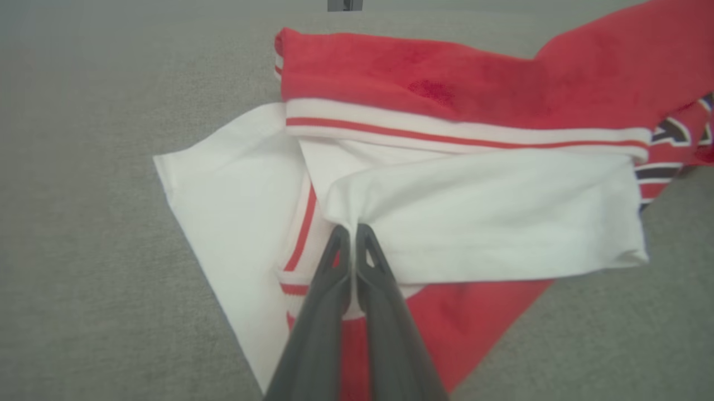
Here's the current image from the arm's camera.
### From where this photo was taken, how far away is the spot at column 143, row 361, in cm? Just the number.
9.6

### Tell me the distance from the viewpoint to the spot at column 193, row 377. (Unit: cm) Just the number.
9.5

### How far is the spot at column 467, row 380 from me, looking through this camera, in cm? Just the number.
10.3

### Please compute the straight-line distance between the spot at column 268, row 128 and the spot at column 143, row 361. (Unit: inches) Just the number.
4.3

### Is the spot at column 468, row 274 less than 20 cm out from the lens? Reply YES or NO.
YES.

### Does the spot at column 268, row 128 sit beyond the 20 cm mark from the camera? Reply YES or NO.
NO.

